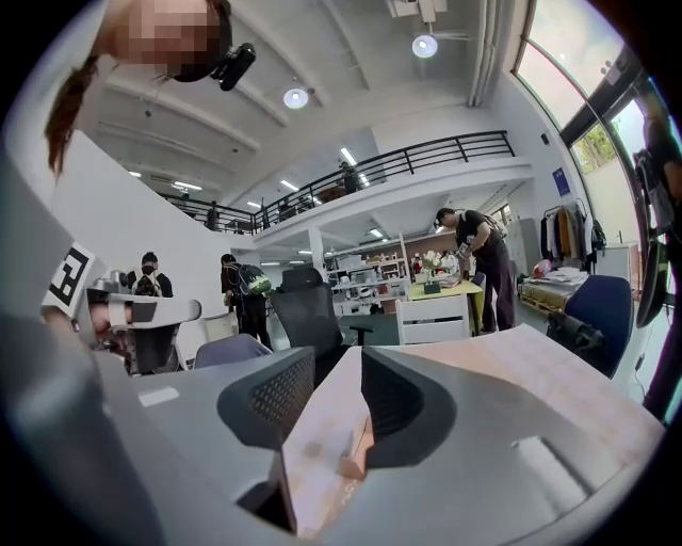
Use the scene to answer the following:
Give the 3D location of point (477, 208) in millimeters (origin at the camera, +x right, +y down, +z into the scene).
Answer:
(4791, -2107, 4342)

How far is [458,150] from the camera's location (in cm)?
261.1

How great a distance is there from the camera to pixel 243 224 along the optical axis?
4.920m

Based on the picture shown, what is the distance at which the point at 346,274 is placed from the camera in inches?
164.37

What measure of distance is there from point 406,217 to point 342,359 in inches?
197.69

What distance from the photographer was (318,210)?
12.376ft

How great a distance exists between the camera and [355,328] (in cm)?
118.7

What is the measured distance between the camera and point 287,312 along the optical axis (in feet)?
3.594

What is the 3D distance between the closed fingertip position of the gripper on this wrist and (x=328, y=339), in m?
1.229

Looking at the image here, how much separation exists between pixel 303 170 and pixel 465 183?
583.5cm

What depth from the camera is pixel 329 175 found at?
3.873m

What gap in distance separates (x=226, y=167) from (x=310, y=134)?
368.0 centimetres

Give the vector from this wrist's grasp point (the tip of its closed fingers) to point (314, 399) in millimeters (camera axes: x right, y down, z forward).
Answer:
(-58, 284, 236)

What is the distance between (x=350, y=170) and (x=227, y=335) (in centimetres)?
451.7

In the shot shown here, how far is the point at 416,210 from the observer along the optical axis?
419.6cm

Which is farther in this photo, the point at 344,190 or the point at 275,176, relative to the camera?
the point at 275,176

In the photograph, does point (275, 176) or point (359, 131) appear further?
point (275, 176)

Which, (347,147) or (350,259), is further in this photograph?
(347,147)

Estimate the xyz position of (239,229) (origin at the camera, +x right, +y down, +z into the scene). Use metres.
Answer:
(-3.383, -1.312, 4.753)

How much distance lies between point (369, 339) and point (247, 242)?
4.493 m

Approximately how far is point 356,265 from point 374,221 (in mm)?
1952

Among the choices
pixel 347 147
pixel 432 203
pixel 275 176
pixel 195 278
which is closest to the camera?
pixel 195 278

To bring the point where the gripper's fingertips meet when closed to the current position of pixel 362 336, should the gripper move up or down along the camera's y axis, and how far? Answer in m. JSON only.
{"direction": "down", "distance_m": 0.463}

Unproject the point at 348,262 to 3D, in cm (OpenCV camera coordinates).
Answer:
(21.3, -15.0, 387.9)

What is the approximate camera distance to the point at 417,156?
10.364 feet

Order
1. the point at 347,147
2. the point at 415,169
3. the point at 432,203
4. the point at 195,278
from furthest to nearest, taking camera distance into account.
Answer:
the point at 347,147
the point at 432,203
the point at 415,169
the point at 195,278

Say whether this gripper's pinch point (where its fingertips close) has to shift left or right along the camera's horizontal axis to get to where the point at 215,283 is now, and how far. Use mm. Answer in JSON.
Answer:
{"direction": "left", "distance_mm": 2201}
